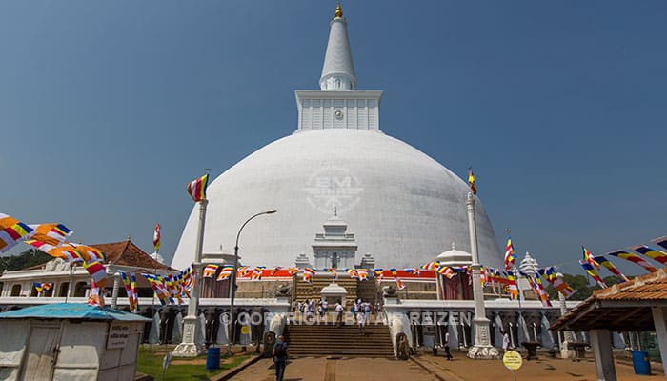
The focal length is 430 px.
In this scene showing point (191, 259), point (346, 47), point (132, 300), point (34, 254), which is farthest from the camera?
point (34, 254)

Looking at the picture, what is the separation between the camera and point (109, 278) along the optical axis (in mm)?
33688

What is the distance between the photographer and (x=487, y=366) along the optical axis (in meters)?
17.4

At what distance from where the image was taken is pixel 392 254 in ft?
119

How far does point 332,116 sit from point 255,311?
36.0 meters

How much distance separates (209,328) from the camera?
77.6ft

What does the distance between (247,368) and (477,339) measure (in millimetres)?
10823

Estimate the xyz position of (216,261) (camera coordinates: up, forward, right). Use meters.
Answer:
(-5.37, 32.47, -8.83)

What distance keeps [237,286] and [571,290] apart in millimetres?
22946

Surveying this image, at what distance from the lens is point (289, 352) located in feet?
67.3

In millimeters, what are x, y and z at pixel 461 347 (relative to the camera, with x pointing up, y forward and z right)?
(-8768, 24000, 7169)

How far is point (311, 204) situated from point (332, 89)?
23869mm

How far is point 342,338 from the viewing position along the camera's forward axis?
21703 millimetres

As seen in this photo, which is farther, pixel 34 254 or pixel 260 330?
pixel 34 254

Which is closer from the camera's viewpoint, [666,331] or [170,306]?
[666,331]

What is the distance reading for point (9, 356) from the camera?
856 centimetres

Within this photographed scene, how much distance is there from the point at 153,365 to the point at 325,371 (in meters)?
6.38

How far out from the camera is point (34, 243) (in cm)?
1491

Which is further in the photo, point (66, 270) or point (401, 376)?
point (66, 270)

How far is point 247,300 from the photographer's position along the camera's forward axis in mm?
24656

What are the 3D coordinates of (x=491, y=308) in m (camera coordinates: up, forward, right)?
(-6.74, 24.56, 9.03)

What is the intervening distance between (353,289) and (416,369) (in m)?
16.1

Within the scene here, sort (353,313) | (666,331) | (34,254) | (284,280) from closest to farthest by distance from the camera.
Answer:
(666,331) < (353,313) < (284,280) < (34,254)
